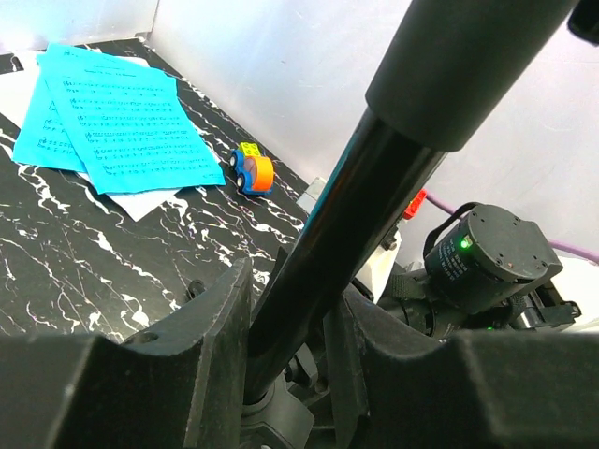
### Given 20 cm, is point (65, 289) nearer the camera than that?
no

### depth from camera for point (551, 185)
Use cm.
around 56.0 cm

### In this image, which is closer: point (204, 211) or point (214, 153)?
point (204, 211)

